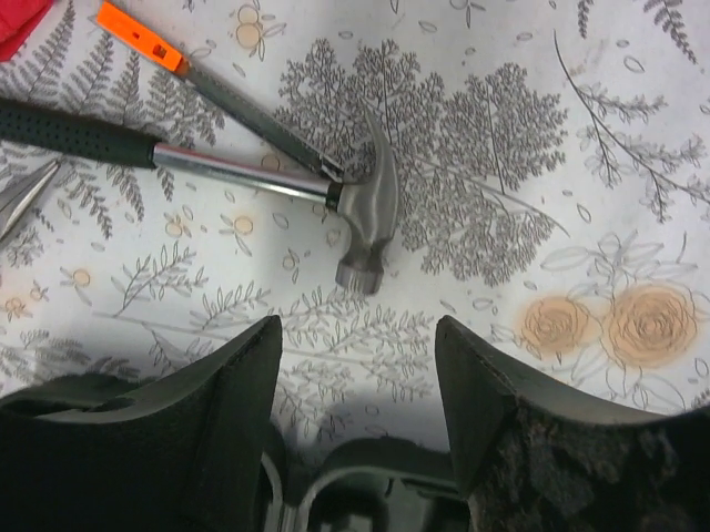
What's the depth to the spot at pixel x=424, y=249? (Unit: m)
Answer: Roughly 0.191 m from the viewpoint.
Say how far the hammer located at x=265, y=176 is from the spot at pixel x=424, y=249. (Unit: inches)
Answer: Around 2.9 in.
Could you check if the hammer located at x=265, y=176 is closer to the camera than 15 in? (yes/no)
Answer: Yes
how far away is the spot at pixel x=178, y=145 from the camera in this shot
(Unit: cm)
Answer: Close to 19.1 cm.
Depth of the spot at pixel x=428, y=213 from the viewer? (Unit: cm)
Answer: It's roughly 18.7 cm from the lens.
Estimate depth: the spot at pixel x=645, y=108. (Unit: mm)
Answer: I'd estimate 170 mm.
